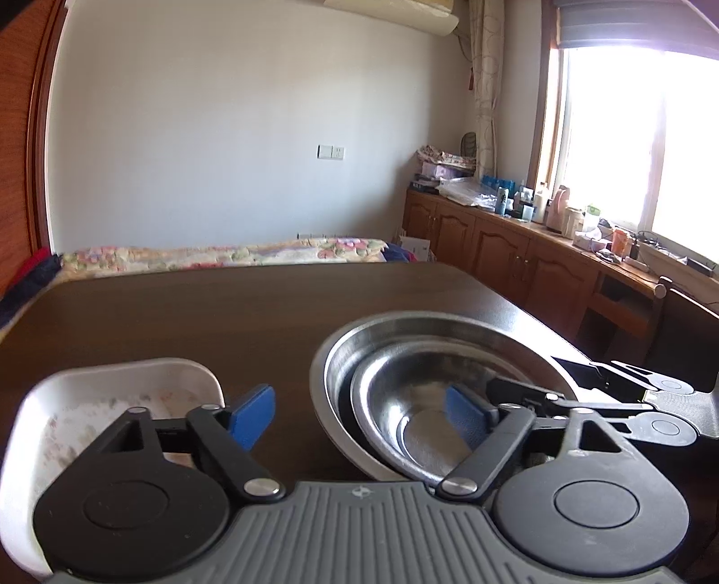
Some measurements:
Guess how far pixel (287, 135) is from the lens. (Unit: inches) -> Its depth is about 71.2 in.
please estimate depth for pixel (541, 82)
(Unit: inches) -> Pixel (541, 82) sits about 56.1 in away.
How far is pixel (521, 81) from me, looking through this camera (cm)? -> 155.6 cm from the camera.
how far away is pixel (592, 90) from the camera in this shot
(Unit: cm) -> It's 125.7 cm away.
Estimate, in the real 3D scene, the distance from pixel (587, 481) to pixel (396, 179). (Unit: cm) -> Just about 236.6 cm.
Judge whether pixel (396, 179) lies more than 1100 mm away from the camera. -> yes
